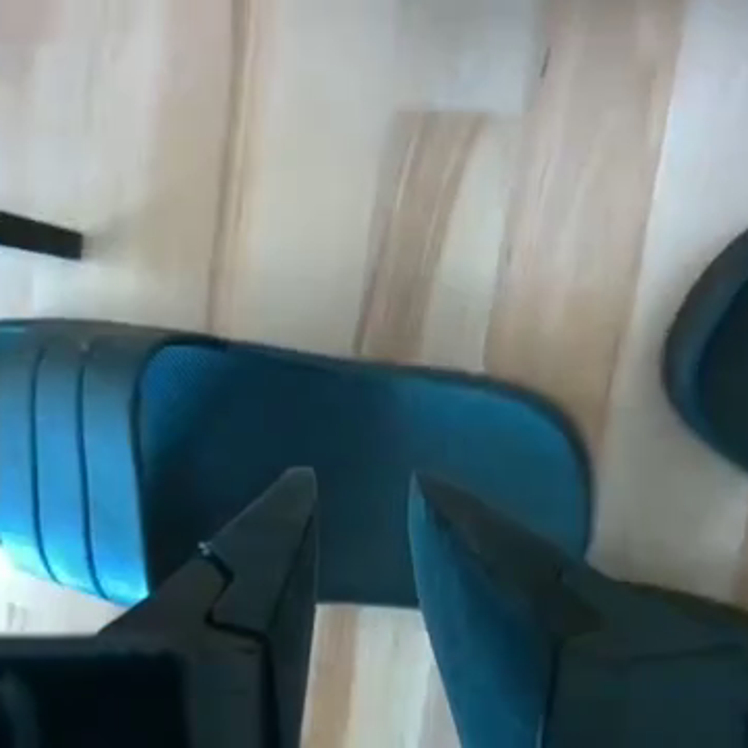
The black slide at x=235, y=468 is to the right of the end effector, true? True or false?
False.

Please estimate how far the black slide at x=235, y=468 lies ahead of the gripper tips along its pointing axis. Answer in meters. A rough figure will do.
0.11

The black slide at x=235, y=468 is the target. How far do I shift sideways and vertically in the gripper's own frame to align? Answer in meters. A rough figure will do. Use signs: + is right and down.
-0.03, 0.05

